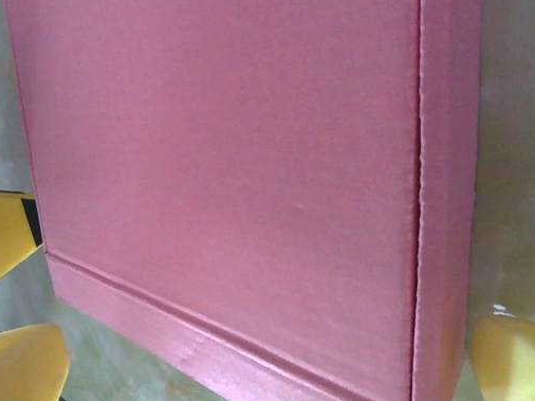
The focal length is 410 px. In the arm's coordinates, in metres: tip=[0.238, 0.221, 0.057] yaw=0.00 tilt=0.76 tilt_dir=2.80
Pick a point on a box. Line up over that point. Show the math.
Box: pixel (250, 95)
Going straight down, the gripper lands at: (306, 314)
Error right in the picture ≈ -0.016 m
Error up in the picture ≈ 0.054 m
Picture right, in the arm's axes = (cos(yaw), sin(yaw)) = (cos(0.00), sin(0.00)) = (1.000, 0.000)
Picture up, in the arm's axes = (-sin(yaw), cos(yaw)) = (0.000, 1.000)
Move = error right × picture right + error up × picture up = -0.016 × (1.000, 0.000) + 0.054 × (0.000, 1.000) = (-0.016, 0.054) m
Goal = tip + move = (0.238, 0.221) + (-0.016, 0.054) = (0.222, 0.275) m
Length of the move = √((-0.016)² + 0.054²) = 0.056 m
Lined up before the move (within 0.02 m)? 0.056 ≥ 0.02, so no
